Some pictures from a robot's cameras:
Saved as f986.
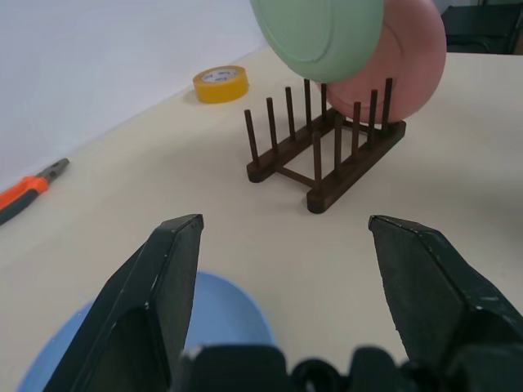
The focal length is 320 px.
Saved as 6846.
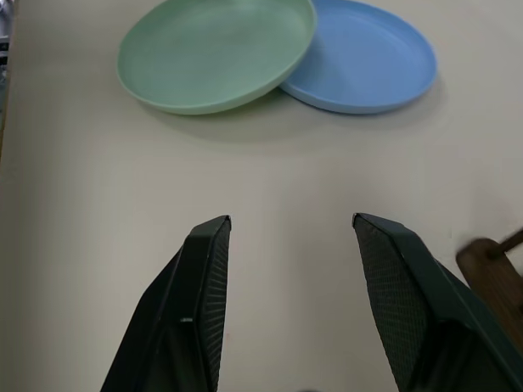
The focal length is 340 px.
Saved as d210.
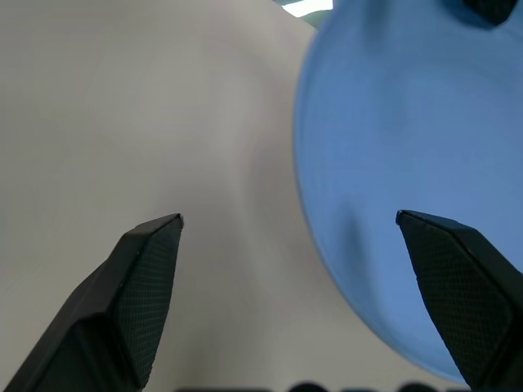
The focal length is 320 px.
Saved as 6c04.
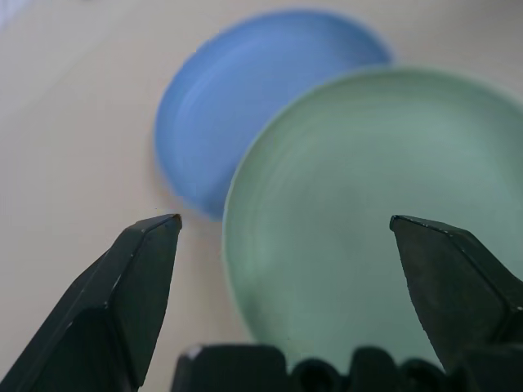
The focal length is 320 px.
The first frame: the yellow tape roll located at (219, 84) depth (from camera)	596 mm
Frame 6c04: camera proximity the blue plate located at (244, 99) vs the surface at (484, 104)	The surface at (484, 104)
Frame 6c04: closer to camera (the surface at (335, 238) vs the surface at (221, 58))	The surface at (335, 238)
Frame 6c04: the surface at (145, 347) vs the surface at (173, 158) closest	The surface at (145, 347)
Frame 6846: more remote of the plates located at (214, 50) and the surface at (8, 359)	The plates located at (214, 50)
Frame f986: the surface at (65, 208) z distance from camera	427 mm
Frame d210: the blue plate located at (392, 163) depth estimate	141 mm
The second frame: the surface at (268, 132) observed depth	280 mm
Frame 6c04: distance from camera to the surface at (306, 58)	258 mm
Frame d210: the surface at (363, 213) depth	131 mm
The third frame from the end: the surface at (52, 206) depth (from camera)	232 mm
